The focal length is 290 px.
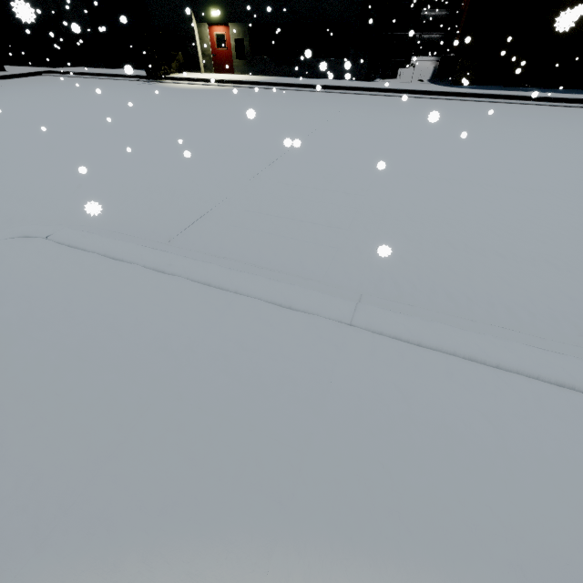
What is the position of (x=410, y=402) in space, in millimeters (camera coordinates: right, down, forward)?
(929, 865, 2277)

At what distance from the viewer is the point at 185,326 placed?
2848mm

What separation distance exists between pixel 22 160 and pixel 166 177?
4110 millimetres

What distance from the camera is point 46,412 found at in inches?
87.4

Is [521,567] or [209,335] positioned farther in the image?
[209,335]

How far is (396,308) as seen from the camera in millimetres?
3287

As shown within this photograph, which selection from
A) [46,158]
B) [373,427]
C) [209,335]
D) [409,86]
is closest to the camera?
[373,427]

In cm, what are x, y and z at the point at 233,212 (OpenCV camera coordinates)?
(-103, -140, 518)

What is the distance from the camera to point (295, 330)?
282cm

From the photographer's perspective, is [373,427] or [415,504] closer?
[415,504]

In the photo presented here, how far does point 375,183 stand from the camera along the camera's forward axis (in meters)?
6.17

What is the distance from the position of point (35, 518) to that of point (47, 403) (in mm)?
812

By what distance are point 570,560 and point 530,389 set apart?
1093mm

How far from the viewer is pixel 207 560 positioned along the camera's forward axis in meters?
1.59

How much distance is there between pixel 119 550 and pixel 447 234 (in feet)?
16.8

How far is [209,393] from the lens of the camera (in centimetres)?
233

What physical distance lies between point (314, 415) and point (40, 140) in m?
11.3

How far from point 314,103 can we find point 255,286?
1265 centimetres

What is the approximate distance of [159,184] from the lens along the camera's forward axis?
20.2ft

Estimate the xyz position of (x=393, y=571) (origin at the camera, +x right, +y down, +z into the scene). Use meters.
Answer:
(0.55, 1.51, 1.57)

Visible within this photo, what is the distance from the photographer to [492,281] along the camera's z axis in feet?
12.3

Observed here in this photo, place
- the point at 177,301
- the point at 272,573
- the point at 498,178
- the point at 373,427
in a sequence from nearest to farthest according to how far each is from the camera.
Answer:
the point at 272,573
the point at 373,427
the point at 177,301
the point at 498,178

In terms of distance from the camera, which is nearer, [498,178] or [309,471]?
[309,471]
